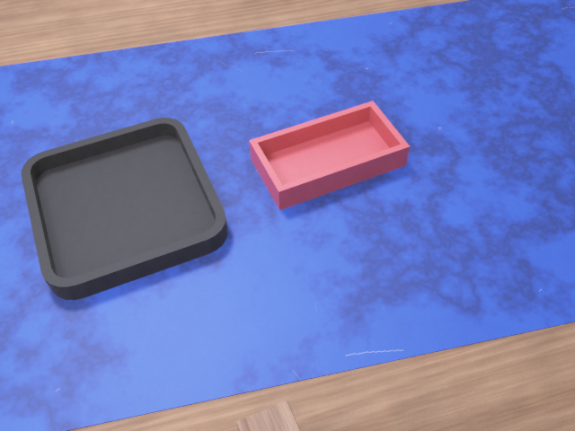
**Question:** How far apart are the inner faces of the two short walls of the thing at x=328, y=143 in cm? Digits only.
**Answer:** 9.5

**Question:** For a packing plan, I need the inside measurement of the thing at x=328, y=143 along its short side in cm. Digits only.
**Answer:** 4.6

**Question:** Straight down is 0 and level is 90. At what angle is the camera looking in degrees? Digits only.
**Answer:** 38

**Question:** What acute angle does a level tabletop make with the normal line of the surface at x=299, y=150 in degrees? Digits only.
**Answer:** 90

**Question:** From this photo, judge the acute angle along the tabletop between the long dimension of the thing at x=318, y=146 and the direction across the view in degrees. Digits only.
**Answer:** 24

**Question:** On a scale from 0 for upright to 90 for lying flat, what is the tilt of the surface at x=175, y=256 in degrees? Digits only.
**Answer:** 1

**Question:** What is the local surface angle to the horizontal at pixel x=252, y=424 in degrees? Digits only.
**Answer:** 0

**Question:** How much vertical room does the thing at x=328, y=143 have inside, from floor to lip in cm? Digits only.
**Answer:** 1.6

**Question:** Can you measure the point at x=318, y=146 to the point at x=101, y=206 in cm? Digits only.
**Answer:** 16.7

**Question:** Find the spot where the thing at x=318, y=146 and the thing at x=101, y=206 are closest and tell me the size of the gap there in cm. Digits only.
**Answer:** 3.9

